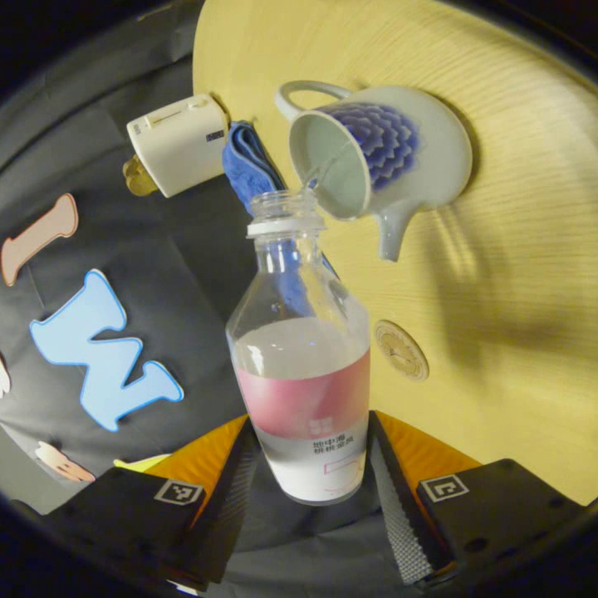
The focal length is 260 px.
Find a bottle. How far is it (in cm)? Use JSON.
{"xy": [298, 326], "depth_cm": 9.6}
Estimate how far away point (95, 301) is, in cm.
47.5
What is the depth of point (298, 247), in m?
0.102
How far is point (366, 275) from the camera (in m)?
0.298
